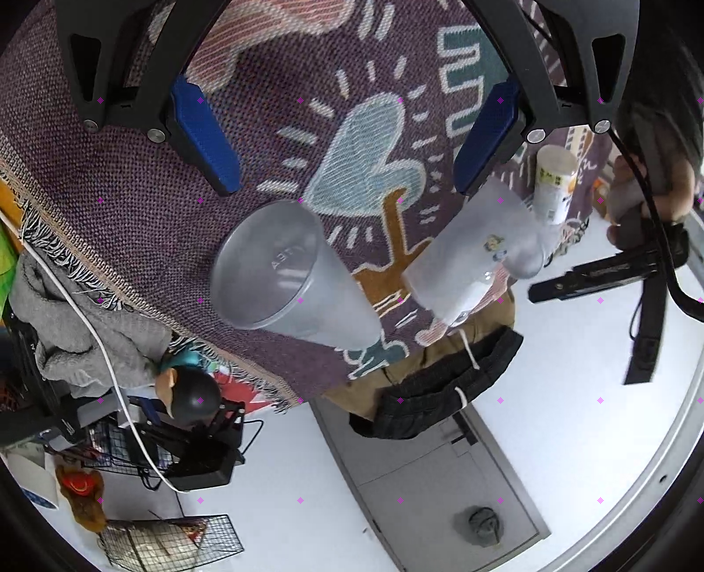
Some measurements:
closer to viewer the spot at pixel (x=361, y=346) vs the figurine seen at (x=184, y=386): figurine seen at (x=184, y=386)
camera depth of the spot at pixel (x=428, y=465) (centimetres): 120.2
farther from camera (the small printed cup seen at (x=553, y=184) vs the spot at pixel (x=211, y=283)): small printed cup seen at (x=553, y=184)
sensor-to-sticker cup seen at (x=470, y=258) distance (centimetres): 25.0
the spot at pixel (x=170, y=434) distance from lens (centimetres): 26.8
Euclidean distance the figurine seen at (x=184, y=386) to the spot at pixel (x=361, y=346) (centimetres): 18.4
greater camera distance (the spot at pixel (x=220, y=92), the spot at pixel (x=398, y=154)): spot at pixel (x=398, y=154)
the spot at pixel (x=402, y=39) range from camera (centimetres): 12.9
